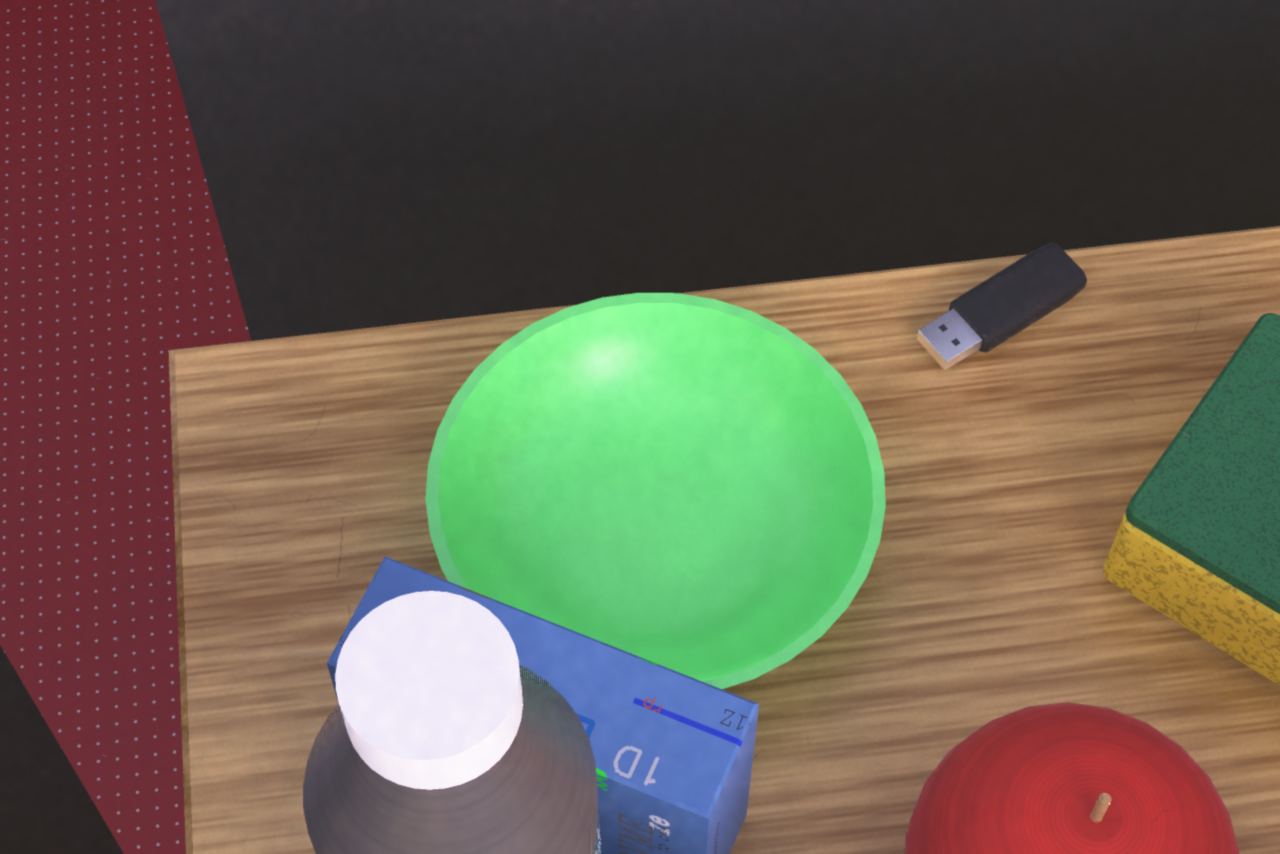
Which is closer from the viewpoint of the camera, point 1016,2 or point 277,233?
point 1016,2

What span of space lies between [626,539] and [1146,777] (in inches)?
5.93

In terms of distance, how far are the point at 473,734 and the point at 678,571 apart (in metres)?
0.198

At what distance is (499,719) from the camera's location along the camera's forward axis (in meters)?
0.368

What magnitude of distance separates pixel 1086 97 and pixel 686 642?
14.95 inches

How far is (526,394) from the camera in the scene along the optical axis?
57.3 centimetres

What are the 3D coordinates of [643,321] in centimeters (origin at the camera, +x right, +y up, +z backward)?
(0.1, 2.7, -57.6)

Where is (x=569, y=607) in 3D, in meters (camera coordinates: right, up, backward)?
(-0.017, -0.044, -0.555)

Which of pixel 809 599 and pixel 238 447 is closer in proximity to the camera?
pixel 809 599

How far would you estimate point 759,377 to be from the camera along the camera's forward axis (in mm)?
575

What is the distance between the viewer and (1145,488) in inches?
21.06

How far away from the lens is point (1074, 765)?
0.471 m

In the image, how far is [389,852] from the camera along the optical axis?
393 mm

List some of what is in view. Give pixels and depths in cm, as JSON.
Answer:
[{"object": "plug", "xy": [1003, 305], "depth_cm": 59.4}]

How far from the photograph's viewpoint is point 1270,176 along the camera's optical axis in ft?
2.988

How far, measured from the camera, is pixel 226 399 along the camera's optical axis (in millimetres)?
590

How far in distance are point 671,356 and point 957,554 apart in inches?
3.45

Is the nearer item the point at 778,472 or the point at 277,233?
the point at 778,472
